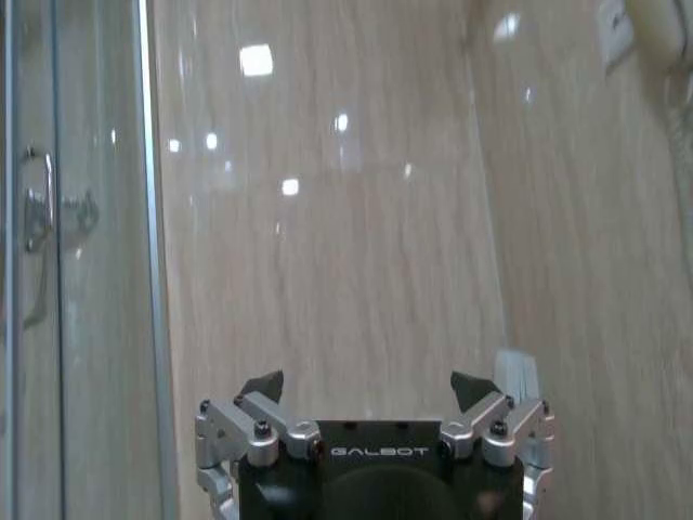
Give me the range from the camera to pixel 648,69. -> 59.6 cm.
Does pixel 670,172 appear deeper in the image than pixel 145,101? Reply YES or NO. -> NO.
Report the depth value at pixel 267,329. -> 109.9 cm.
How far off is pixel 267,329 from pixel 388,269? -> 41.0 cm.
